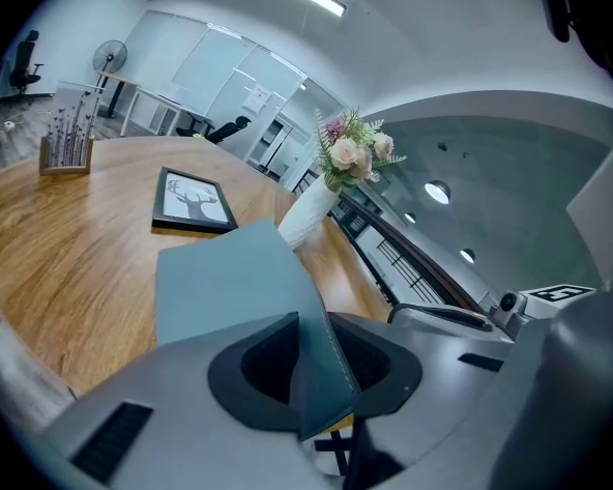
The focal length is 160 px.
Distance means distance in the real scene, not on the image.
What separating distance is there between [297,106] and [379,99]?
5.806ft

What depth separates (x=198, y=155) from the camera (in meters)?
0.457

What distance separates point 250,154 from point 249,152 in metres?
0.045

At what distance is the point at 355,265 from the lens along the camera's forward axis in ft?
2.035

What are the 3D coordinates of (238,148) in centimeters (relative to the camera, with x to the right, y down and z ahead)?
(-125.8, -177.0, 246.7)

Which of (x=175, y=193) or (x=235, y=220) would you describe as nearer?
(x=175, y=193)

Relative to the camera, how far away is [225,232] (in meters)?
0.276

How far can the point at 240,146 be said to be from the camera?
8.068 feet

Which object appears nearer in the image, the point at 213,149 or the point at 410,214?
the point at 213,149

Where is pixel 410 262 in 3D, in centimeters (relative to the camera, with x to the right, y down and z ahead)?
(47.3, 8.4, 63.3)

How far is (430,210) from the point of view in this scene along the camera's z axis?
12.162 feet

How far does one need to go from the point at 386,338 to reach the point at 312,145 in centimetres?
362.6

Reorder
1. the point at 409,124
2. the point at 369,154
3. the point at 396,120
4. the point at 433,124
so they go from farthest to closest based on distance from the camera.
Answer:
the point at 409,124 > the point at 433,124 > the point at 396,120 > the point at 369,154

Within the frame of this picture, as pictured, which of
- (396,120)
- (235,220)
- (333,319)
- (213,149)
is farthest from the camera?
(396,120)

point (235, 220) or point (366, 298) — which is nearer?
point (235, 220)

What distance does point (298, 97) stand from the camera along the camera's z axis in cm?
259.0

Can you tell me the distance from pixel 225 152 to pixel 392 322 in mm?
974

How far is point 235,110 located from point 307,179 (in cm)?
192.6

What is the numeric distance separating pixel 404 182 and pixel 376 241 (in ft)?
8.365

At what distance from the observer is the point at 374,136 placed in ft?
0.755

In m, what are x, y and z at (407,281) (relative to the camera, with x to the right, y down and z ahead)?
(3.467, 1.276, 4.783)

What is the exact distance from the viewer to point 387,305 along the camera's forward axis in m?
0.514

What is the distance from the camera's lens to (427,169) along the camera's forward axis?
304.9 centimetres
